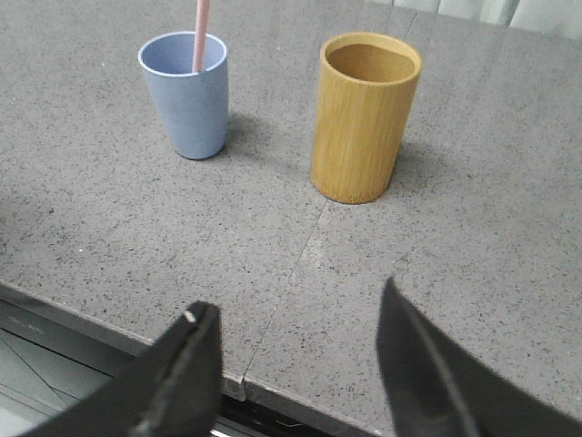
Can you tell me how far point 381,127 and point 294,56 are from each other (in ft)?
0.96

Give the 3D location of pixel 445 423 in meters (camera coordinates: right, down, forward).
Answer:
(0.027, 0.037, 0.077)

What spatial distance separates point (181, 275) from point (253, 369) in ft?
0.33

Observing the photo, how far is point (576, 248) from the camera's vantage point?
1.311 ft

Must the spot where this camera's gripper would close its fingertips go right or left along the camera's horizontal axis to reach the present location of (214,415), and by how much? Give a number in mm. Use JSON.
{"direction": "left", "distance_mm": 22}

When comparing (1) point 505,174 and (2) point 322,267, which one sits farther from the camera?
(1) point 505,174

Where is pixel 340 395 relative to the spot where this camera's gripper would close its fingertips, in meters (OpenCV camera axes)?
(0.033, 0.097, 0.193)

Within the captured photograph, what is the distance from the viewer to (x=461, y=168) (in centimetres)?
46.8

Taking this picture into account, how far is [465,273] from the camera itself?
1.246 ft

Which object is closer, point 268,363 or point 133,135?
point 268,363

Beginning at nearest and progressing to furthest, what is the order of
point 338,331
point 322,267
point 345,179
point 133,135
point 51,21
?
point 338,331 → point 322,267 → point 345,179 → point 133,135 → point 51,21

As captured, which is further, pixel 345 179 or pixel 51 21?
pixel 51 21

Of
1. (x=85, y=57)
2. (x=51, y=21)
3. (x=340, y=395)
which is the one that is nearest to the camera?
(x=340, y=395)

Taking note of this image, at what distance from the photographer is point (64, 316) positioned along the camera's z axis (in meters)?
0.36

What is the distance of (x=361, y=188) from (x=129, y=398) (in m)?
0.36

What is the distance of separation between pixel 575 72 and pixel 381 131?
0.40 meters

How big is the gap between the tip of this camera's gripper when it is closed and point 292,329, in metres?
0.23

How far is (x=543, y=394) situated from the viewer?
0.31 meters

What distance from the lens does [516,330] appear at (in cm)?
34.6

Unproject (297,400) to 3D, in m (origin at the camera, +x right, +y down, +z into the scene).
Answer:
(0.007, 0.131, 0.307)

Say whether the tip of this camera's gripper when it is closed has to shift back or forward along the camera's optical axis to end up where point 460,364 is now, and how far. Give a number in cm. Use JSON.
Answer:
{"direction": "back", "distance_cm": 3.7}

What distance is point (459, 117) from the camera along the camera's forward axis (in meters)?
0.53

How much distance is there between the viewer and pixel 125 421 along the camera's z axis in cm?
6.5

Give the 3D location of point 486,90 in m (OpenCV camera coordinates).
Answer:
(0.250, -0.147, 0.567)

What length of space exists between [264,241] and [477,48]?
1.486 feet

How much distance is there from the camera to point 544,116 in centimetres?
53.2

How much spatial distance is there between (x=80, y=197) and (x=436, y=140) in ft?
1.23
